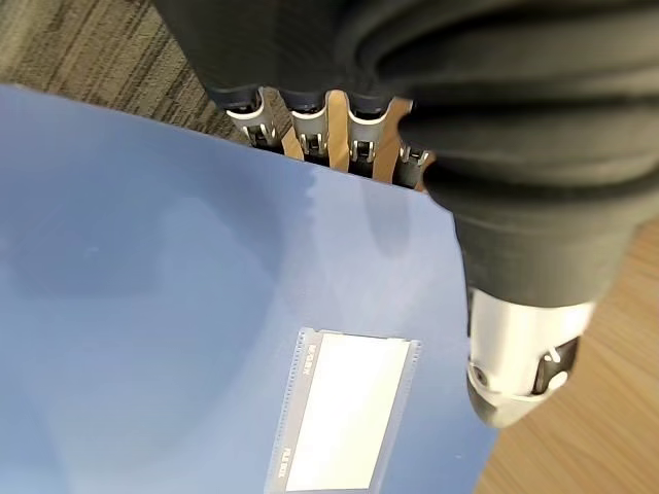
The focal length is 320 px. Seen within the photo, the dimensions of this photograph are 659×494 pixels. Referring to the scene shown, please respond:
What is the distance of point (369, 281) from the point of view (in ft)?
0.525

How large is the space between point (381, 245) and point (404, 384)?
82 millimetres

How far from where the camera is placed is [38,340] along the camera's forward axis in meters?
0.125

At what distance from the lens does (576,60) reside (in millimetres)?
39

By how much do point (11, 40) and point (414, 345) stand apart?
675 mm

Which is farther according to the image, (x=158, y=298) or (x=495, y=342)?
(x=158, y=298)

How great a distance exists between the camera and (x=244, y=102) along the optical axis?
116 mm

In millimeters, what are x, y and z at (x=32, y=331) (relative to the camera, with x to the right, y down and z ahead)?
(-117, 26, 124)

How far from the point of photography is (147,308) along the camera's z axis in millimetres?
137

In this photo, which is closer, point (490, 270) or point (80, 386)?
point (490, 270)

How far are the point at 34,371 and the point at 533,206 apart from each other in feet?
0.575

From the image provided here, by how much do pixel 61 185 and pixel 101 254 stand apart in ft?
0.091

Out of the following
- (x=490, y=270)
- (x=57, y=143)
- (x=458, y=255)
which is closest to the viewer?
(x=490, y=270)

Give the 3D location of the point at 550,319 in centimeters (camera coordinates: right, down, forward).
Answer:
(4.0, 1.0, 6.1)

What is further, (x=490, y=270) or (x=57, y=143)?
(x=57, y=143)

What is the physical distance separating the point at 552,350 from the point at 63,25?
689mm

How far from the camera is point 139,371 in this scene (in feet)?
0.459

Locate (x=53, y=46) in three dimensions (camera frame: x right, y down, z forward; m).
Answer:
(-0.414, -0.320, 0.463)

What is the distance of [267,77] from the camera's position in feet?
0.243

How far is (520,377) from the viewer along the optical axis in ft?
0.230

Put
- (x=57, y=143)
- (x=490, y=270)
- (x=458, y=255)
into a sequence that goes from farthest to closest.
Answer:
(x=458, y=255)
(x=57, y=143)
(x=490, y=270)

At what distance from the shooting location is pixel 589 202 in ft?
0.155
